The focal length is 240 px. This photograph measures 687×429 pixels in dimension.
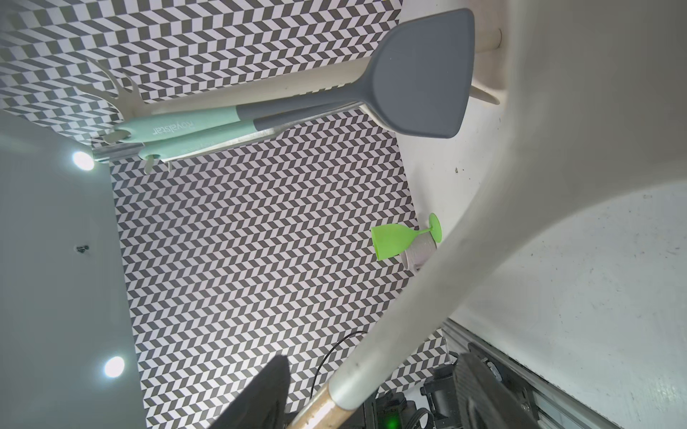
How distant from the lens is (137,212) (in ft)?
2.415

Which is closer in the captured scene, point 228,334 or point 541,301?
point 541,301

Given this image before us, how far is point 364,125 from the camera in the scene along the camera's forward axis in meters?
0.812

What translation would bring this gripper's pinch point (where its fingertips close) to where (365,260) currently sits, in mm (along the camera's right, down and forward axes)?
(30, 66, 690)

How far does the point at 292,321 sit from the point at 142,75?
70.4cm

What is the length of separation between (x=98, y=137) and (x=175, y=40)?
0.425 metres

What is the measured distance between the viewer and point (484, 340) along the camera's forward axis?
1.618 feet

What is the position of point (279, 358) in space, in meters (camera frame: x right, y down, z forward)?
(-0.027, 0.045, 0.084)

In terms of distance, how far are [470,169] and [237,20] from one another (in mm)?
542

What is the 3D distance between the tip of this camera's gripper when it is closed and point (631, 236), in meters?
0.239

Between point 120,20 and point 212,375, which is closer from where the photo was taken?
point 120,20

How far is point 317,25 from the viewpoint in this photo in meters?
0.556

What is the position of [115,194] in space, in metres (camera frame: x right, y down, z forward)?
(-0.739, -0.080, 0.737)

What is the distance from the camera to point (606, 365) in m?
0.240

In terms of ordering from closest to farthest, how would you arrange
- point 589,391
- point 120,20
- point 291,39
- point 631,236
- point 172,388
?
point 631,236, point 589,391, point 120,20, point 291,39, point 172,388

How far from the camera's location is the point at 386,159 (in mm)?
811

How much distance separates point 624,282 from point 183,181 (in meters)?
0.959

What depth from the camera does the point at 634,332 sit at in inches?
8.14

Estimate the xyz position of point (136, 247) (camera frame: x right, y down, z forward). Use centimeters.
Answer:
(-66.8, 7.1, 72.9)

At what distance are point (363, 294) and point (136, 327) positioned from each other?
688mm

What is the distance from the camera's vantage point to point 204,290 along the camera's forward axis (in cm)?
73.4

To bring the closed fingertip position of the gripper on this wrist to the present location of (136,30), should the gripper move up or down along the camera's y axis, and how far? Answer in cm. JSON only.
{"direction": "up", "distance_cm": 39.8}

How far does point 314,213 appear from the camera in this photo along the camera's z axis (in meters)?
0.779

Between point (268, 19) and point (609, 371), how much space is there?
2.463ft

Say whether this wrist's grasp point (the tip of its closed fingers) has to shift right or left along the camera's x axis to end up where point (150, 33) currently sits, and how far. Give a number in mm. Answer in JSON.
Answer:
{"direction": "left", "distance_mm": 413}

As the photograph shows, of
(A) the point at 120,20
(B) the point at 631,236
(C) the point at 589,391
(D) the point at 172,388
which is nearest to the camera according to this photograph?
(B) the point at 631,236

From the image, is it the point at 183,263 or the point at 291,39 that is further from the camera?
the point at 183,263
